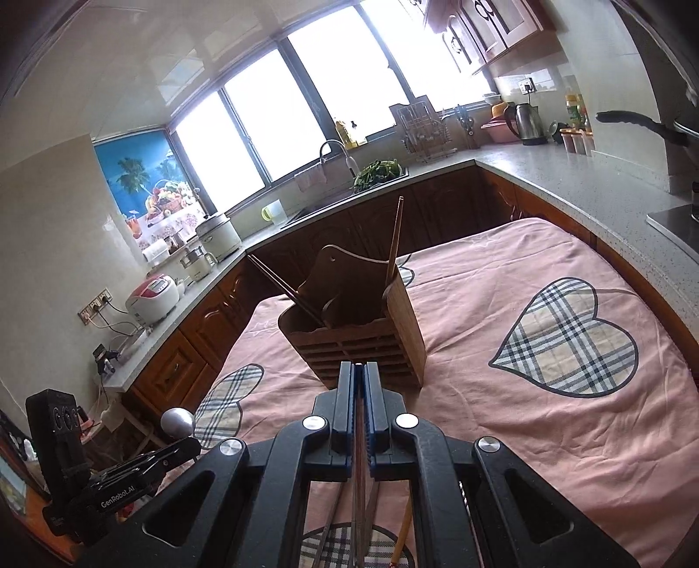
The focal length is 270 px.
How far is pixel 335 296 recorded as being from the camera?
311mm

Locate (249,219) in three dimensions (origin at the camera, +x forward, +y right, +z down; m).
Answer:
(2.072, -0.888, -0.678)

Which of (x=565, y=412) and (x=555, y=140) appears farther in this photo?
(x=555, y=140)

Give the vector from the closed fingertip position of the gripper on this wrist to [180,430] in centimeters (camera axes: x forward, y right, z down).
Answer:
(5.1, -15.5, 7.9)

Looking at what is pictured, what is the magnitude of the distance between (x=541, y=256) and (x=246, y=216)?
2176 millimetres

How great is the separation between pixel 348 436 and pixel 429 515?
3.8cm

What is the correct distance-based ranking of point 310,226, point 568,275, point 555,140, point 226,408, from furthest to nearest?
point 310,226, point 555,140, point 226,408, point 568,275

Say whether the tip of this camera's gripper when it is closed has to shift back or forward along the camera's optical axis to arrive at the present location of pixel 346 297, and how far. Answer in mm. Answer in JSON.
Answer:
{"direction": "forward", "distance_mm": 197}

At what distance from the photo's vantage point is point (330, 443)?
0.07m

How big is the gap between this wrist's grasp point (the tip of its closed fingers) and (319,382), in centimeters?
29.6

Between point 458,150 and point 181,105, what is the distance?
2420mm

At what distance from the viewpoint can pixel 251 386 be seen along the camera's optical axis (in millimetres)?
464

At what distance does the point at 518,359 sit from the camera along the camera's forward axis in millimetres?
277

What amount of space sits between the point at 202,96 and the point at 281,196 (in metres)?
1.32

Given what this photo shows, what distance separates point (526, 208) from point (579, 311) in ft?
1.90

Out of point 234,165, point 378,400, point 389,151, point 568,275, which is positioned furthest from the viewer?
point 234,165

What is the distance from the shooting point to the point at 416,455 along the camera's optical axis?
2.59 inches

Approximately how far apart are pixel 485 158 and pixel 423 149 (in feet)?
1.69

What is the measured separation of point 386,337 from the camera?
28.2 cm

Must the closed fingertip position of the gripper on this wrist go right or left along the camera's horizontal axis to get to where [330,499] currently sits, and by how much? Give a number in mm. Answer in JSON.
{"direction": "left", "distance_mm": 28}

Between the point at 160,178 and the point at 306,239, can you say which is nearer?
the point at 306,239

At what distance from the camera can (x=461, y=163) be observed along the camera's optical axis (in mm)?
1107

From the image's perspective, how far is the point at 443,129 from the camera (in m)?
1.32

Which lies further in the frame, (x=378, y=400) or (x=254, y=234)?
(x=254, y=234)

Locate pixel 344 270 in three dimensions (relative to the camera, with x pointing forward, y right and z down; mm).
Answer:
(323, -12, -35)

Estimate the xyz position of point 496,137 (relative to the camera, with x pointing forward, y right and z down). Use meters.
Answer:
(1.259, 0.867, -0.994)

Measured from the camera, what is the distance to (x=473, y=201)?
1197 mm
